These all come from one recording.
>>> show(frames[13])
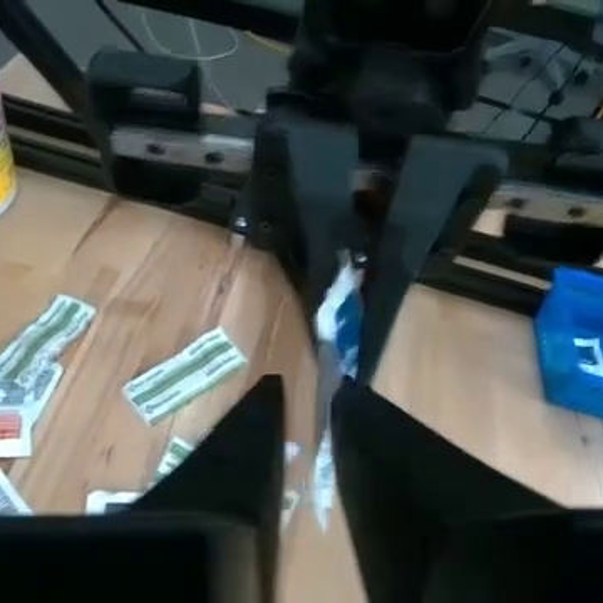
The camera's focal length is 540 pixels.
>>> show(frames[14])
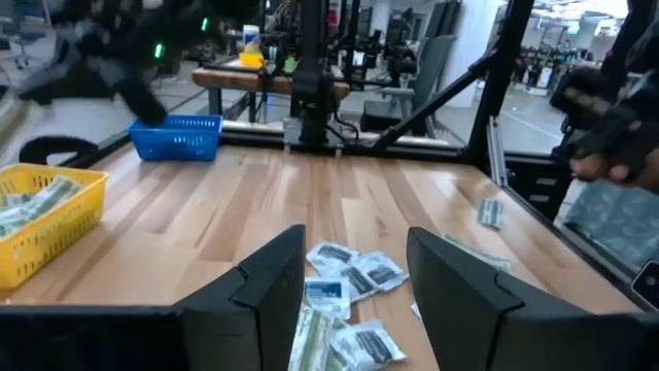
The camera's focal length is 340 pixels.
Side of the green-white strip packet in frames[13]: left.
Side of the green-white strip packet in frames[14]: right.
